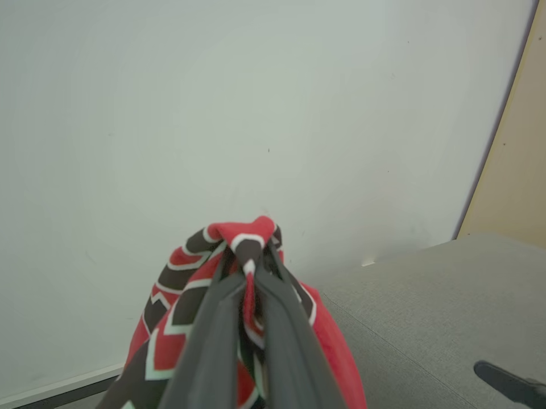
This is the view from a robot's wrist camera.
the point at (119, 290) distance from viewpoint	568 mm
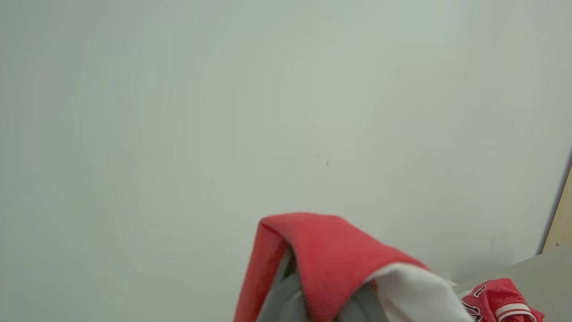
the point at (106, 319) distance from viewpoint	546 mm
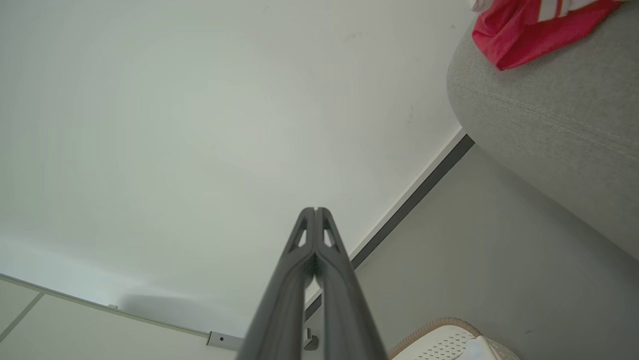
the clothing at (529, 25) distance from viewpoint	187 mm
